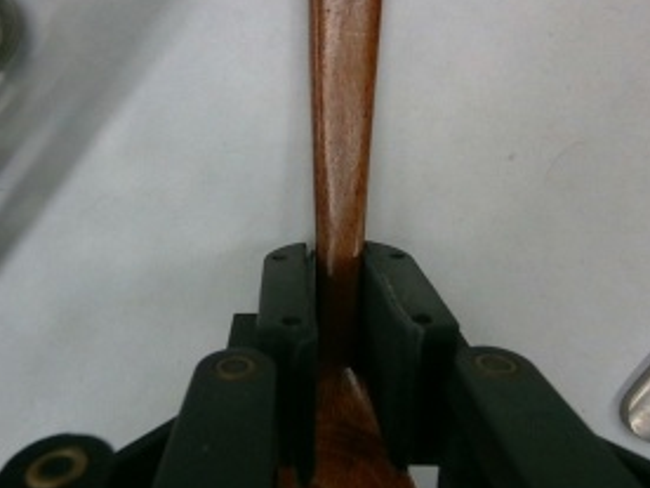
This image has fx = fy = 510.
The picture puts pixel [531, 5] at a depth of 4 inches.
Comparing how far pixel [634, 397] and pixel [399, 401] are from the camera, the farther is pixel [634, 397].
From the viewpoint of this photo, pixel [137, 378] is 4 inches away.
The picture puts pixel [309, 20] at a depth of 4 inches.
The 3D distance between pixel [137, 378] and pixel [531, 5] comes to 5 inches.
